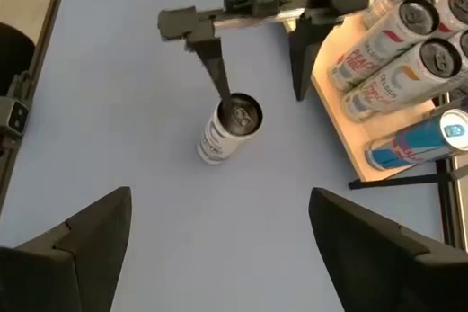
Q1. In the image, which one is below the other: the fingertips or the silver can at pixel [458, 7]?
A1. the fingertips

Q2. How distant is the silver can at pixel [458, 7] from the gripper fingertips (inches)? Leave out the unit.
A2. 17.6

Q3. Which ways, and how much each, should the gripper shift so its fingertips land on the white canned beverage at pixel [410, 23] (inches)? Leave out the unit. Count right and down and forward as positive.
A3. [9.7, -3.1, 11.3]

